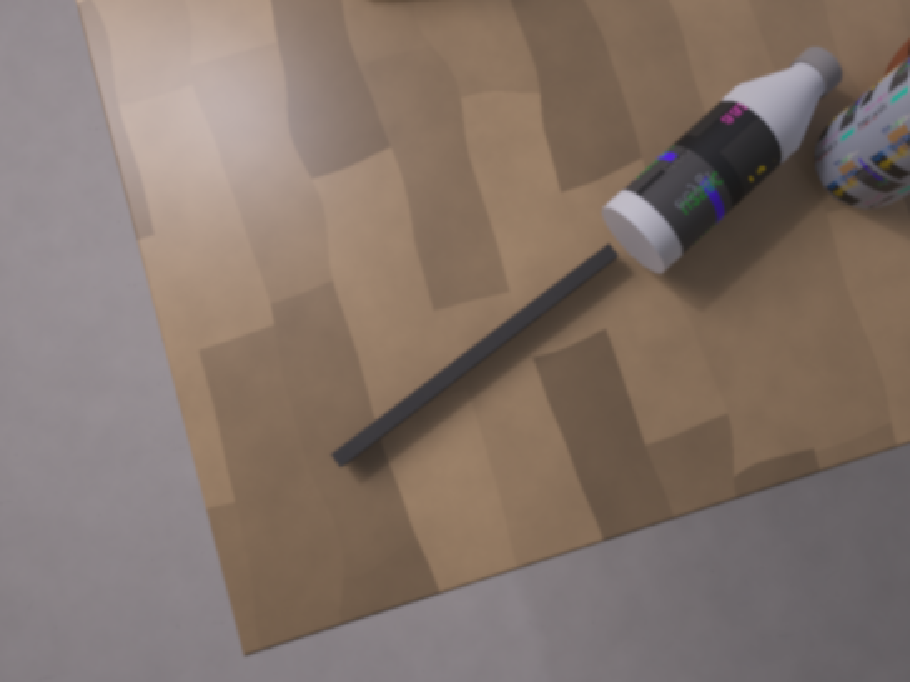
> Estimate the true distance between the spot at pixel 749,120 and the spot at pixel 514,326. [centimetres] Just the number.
19
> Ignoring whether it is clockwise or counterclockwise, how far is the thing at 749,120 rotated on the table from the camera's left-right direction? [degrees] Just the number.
42
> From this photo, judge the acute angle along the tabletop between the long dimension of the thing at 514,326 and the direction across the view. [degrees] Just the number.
37
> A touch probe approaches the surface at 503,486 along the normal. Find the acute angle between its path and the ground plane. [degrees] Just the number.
90
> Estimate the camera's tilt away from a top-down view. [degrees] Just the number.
6
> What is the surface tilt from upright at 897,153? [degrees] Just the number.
0
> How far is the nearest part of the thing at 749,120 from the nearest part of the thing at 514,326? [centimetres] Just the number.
1
